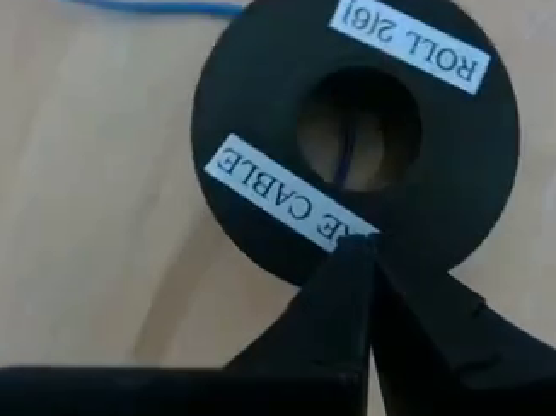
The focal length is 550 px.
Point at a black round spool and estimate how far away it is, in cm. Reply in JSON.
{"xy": [280, 52], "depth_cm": 11.3}
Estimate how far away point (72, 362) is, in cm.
13.7
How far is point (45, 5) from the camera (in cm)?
14.6
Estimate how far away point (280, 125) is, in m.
0.112
